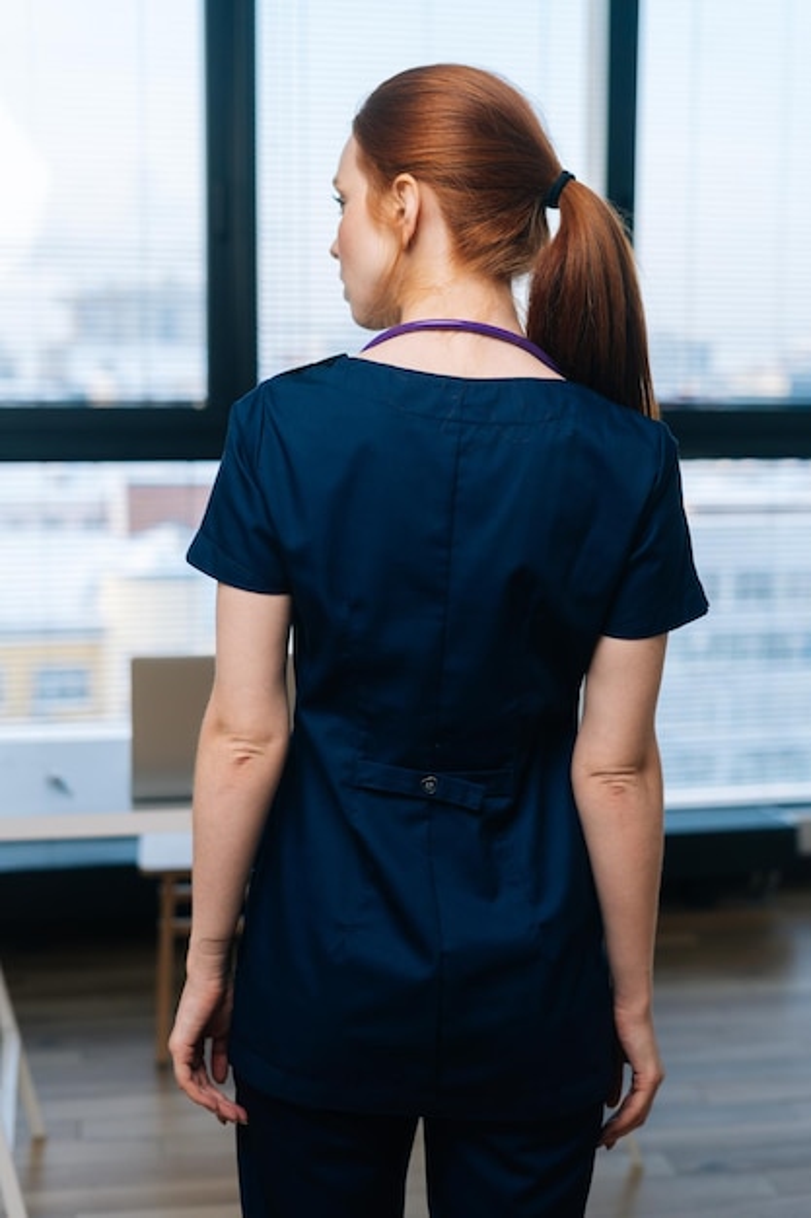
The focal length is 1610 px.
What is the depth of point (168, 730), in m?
3.029
